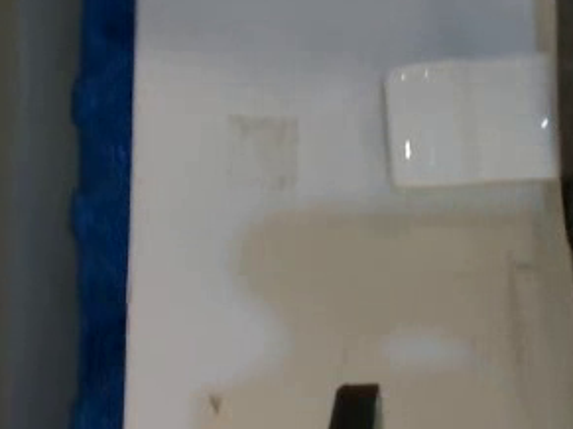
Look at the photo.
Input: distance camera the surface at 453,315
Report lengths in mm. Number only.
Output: 302
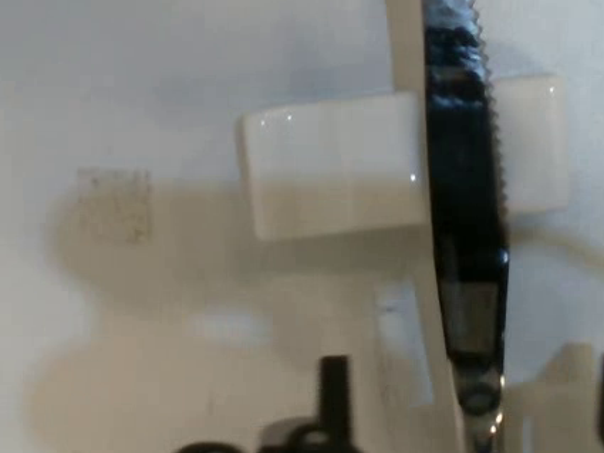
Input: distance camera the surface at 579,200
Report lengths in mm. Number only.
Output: 208
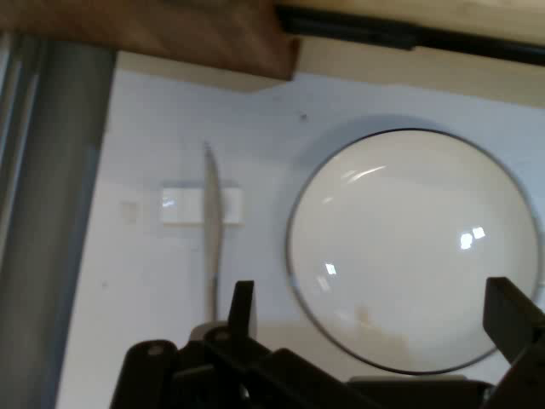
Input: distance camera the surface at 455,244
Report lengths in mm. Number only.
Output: 402
